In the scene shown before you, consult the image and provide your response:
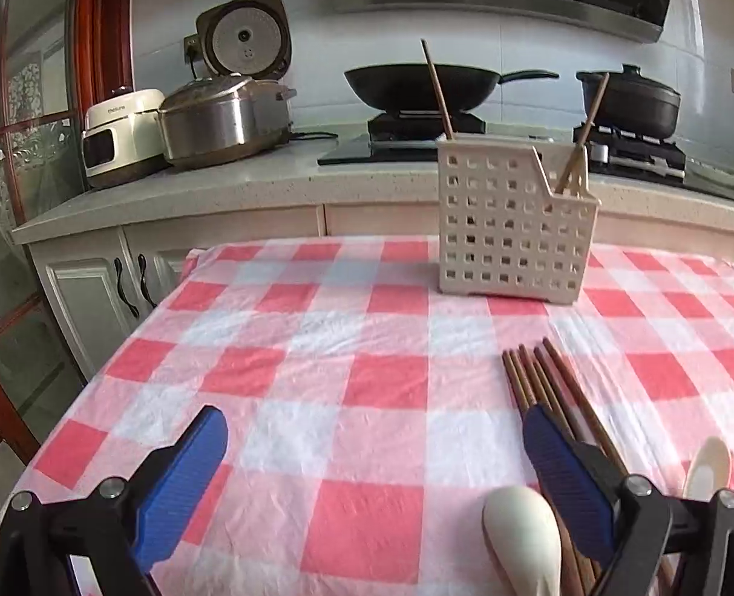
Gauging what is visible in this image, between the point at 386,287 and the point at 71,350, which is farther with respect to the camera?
the point at 71,350

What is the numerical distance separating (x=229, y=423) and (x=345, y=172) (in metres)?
0.346

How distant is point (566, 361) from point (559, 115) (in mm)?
920

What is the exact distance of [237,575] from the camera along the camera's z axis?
137mm

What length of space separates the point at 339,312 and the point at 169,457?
0.880 ft

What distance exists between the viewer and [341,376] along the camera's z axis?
0.268 meters

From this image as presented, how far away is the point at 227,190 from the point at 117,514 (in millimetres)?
490

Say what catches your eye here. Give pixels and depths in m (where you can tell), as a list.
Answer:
- wok (426,84)
- white perforated basket (511,229): 0.310 m
- rice cooker (223,115): 0.639 m
- black pot (629,103): 0.517 m

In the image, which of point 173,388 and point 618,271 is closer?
point 173,388

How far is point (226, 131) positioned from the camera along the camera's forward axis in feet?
2.164

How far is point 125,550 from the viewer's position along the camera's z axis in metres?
0.048

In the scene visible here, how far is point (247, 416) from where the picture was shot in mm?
235

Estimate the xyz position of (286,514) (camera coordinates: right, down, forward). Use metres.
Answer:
(-0.043, 0.114, 0.171)

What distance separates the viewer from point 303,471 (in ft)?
0.644

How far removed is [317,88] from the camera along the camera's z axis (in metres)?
0.929

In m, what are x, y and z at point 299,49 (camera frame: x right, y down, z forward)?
(-0.194, -0.701, 0.872)

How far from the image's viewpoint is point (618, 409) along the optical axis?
0.208 metres
